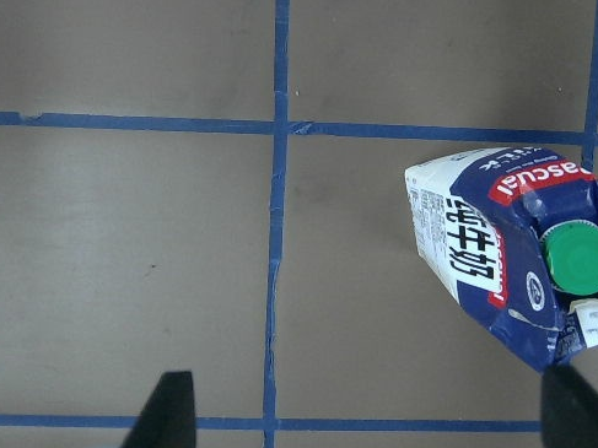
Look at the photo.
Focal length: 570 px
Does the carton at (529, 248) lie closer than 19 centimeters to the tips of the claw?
yes
